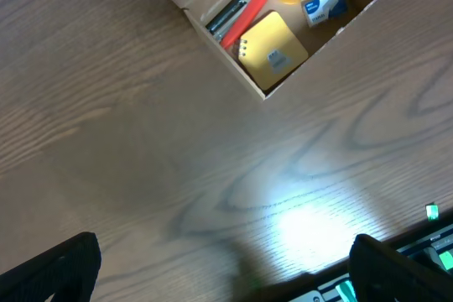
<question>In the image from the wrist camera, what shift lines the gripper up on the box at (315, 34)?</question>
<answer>right by 0.131 m, up by 0.052 m</answer>
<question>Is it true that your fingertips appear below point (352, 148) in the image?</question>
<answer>yes</answer>
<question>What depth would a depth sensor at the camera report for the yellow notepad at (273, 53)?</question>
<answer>0.374 m</answer>
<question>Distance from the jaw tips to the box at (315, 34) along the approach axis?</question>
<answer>0.340 m</answer>
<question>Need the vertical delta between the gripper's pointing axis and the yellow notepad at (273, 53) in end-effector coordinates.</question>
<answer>up by 0.029 m</answer>
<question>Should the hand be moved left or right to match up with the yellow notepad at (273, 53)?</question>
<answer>right</answer>
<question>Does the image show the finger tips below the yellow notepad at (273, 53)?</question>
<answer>yes</answer>
